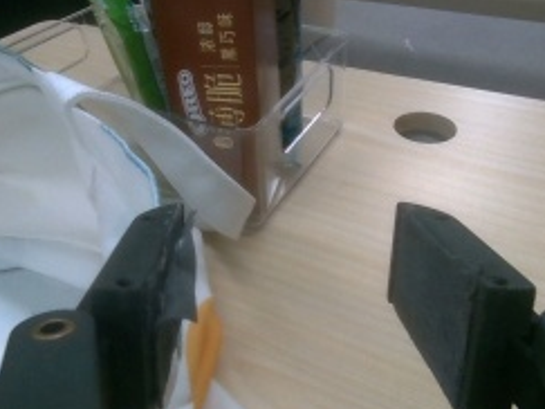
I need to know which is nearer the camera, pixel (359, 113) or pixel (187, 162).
Pixel (187, 162).
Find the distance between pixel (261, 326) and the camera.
0.264 meters.
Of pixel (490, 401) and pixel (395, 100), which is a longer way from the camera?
Pixel (395, 100).
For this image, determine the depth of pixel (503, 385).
0.075 meters.
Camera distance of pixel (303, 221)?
0.327 meters.
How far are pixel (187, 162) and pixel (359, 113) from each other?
0.251 meters.
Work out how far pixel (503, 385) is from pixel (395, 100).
0.397 meters.
